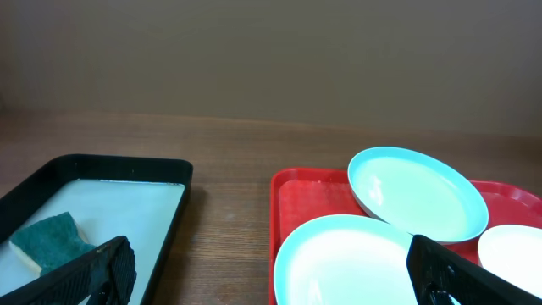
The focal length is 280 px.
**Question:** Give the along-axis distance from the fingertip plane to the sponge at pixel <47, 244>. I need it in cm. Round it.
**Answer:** About 12 centimeters, forward only.

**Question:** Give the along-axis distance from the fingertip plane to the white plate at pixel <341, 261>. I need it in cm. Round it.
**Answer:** About 14 centimeters, forward only.

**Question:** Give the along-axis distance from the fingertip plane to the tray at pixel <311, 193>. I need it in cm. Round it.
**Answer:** About 26 centimeters, forward only.

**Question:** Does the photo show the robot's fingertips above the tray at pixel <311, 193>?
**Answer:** No.

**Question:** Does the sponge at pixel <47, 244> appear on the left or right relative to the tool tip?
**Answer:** It's left for the sponge at pixel <47, 244>.

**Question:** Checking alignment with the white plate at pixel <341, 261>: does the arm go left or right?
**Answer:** Should be right.

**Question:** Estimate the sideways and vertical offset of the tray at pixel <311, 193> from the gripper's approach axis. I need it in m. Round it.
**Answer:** The alignment correction needed for the tray at pixel <311, 193> in the gripper's frame is 0.06 meters right and 0.15 meters down.

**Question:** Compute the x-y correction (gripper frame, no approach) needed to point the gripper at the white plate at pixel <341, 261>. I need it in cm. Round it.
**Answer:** Move 8 centimeters right and 16 centimeters down.

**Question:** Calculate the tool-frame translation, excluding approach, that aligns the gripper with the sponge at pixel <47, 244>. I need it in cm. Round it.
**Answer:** The gripper should go 21 centimeters left and 12 centimeters down.

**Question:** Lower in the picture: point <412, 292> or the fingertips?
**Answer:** In the picture, point <412, 292> appears lower than the fingertips.

